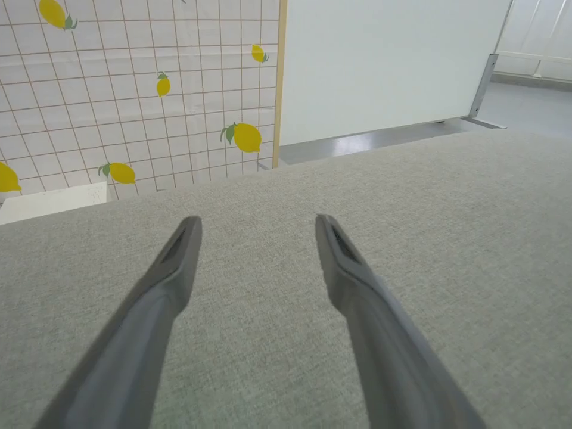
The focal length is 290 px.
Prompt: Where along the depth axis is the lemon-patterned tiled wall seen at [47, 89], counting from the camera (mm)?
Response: Looks like 507 mm.

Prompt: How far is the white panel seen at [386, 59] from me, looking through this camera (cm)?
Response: That's 109.3 cm.

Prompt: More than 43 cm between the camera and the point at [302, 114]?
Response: yes

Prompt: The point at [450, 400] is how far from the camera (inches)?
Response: Estimated at 2.4 in.

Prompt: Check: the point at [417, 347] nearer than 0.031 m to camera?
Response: no

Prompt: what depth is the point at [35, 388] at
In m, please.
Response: Around 0.110 m.

